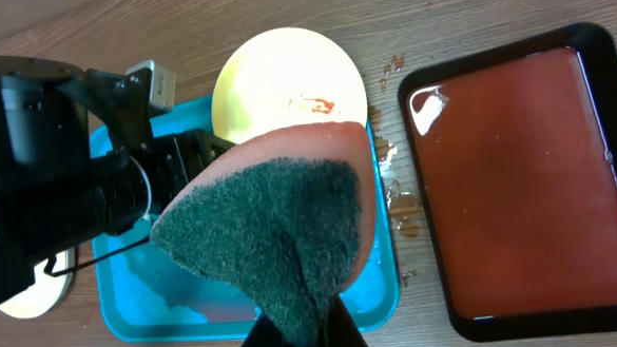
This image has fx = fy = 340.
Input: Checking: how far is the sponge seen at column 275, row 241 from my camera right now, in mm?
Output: roughly 72 mm
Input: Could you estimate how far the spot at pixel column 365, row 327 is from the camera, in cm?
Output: roughly 37.6 cm
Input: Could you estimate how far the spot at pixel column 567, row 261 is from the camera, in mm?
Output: roughly 333 mm
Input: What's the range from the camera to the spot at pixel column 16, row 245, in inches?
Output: roughly 7.0 in
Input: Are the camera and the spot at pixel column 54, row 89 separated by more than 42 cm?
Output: no
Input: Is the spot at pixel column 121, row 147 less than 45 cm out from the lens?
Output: yes
